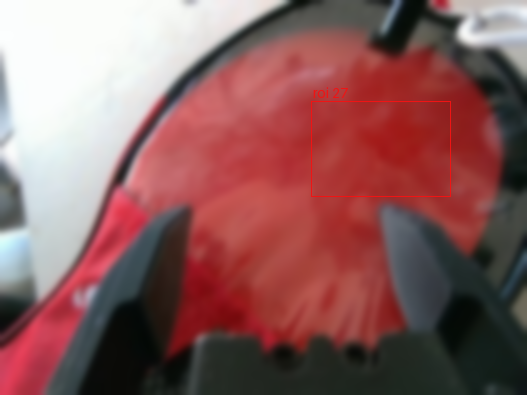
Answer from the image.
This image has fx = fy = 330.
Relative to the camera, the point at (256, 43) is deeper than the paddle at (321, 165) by 3 centimetres.
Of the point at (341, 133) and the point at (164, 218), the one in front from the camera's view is the point at (164, 218).
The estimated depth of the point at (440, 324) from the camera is 8 centimetres.
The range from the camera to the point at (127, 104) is 20 centimetres.
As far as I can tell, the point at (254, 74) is 17 centimetres from the camera.
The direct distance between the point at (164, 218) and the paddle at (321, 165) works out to 7 centimetres.
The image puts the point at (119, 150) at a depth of 18 centimetres.
